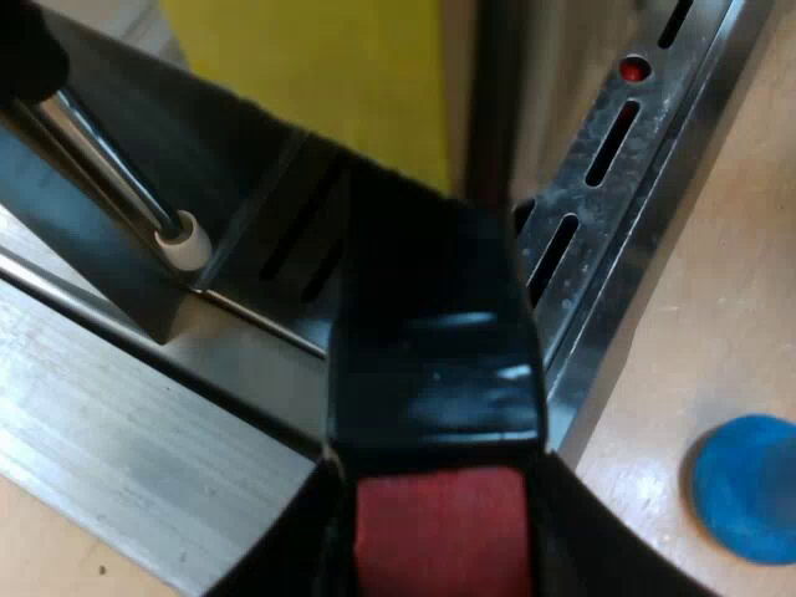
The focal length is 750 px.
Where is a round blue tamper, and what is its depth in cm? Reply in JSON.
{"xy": [745, 488], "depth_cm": 25.1}
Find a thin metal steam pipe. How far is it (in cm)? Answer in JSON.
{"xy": [111, 168], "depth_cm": 18.0}
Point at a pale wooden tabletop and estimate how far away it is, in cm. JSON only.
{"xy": [695, 348], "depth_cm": 28.8}
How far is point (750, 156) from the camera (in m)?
0.316
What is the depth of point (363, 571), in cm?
8.5
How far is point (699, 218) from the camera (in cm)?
30.7
